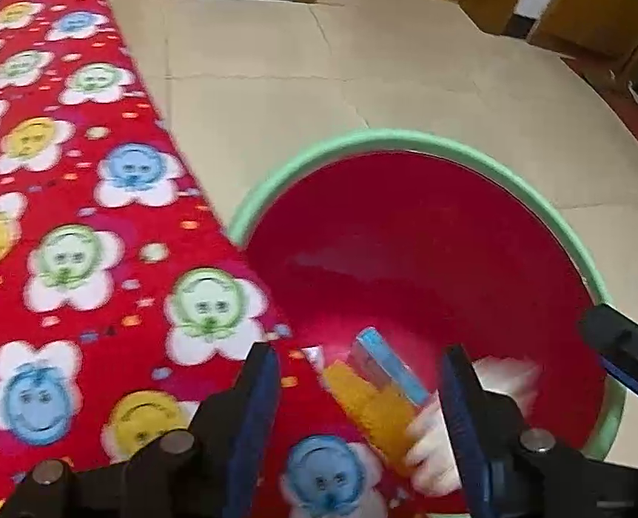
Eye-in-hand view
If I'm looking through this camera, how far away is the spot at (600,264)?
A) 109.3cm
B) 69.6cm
A)
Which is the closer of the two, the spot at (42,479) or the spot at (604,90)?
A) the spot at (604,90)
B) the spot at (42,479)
B)
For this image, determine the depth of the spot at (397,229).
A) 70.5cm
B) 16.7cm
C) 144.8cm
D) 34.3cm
D)
